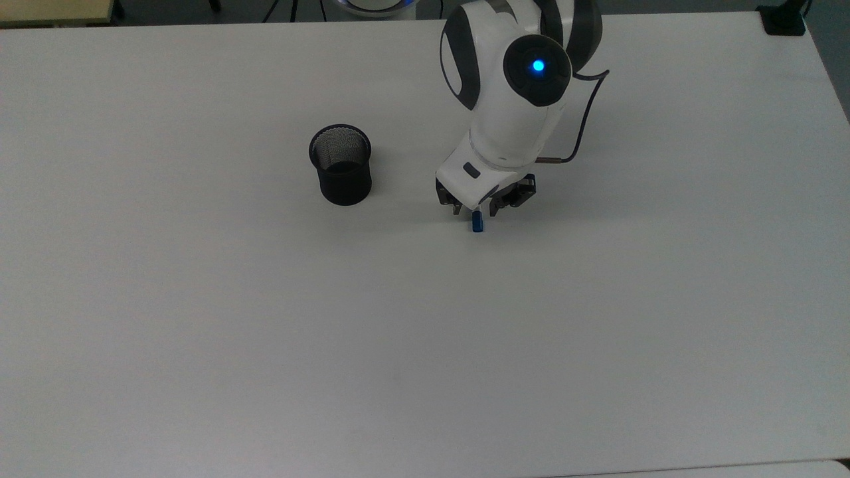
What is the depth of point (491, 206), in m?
0.891
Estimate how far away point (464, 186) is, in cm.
68.6
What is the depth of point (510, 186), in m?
0.751
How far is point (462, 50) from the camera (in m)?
0.623
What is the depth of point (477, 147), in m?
0.675
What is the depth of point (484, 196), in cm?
68.7
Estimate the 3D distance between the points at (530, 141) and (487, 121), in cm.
5.0
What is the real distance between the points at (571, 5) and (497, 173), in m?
0.196
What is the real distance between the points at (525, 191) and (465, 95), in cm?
21.6
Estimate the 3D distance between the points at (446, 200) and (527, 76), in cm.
29.8
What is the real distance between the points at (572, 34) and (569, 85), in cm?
9.5
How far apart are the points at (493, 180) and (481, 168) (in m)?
0.021
